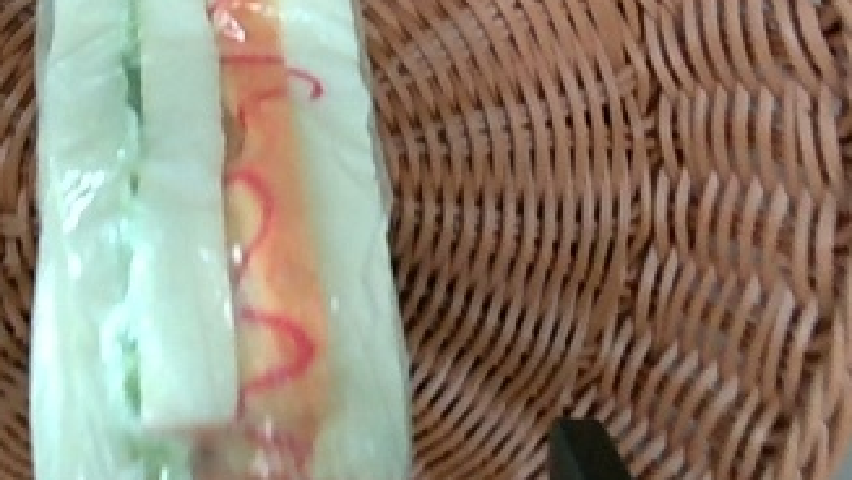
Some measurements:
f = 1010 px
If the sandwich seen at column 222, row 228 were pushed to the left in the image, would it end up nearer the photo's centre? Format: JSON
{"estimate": "no"}
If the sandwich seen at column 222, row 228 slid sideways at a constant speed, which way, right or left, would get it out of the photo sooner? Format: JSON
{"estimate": "left"}
